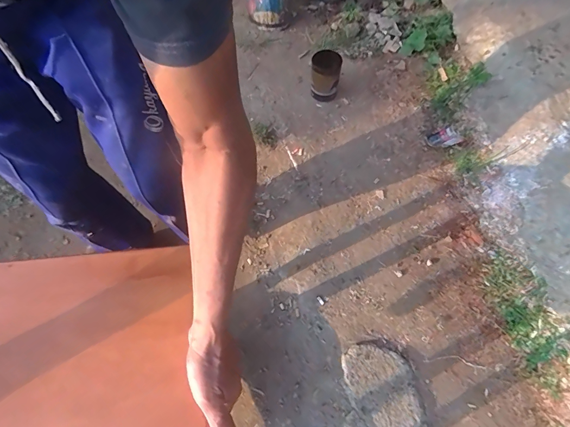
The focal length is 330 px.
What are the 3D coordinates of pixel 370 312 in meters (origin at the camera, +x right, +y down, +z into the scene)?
(0.233, 0.270, 0.906)

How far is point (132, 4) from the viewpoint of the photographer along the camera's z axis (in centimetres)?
20.6

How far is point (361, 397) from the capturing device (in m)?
0.806

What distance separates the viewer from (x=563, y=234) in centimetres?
92.7

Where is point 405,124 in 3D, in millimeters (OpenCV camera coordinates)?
(427, -316, 1176)

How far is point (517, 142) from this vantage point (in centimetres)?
106.5

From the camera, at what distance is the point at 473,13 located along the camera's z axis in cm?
127.6

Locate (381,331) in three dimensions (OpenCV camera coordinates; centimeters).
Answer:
(25.7, 31.3, 88.0)

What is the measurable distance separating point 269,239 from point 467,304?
1.944ft

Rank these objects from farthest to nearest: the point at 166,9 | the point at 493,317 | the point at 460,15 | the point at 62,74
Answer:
the point at 460,15, the point at 493,317, the point at 62,74, the point at 166,9

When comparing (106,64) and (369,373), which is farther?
(369,373)

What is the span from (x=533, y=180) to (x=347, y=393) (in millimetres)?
834

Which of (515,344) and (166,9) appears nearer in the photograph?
(166,9)

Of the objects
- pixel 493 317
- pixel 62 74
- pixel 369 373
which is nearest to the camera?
pixel 62 74

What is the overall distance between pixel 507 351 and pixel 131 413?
2.985 feet

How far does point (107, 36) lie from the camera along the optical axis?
0.433 m

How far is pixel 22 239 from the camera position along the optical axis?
1.024 meters

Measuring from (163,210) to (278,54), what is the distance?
3.075ft

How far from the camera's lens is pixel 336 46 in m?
1.334

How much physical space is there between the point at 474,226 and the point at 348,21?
97.6 centimetres

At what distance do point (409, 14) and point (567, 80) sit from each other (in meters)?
0.649

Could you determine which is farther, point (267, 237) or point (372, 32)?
point (372, 32)

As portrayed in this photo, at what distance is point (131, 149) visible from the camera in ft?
1.784
